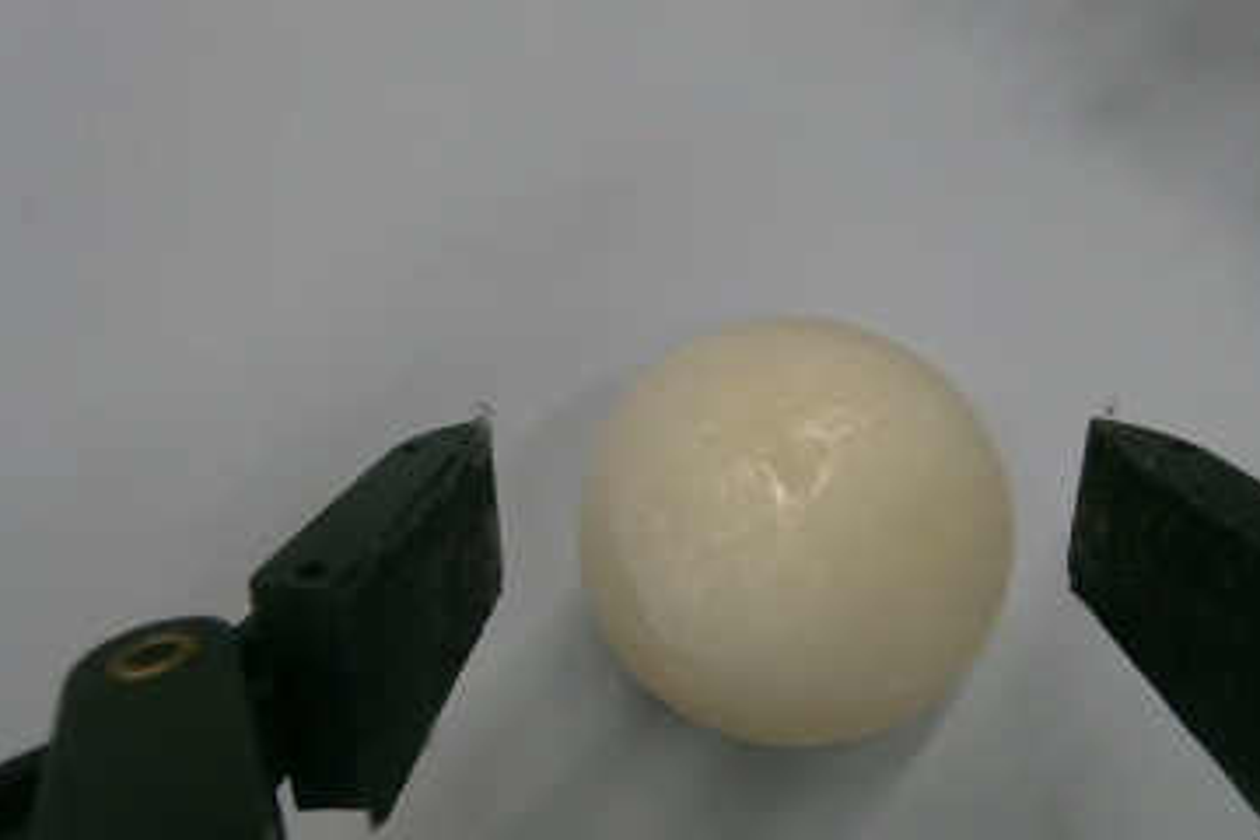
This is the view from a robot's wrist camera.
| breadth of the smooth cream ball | 6.3 cm |
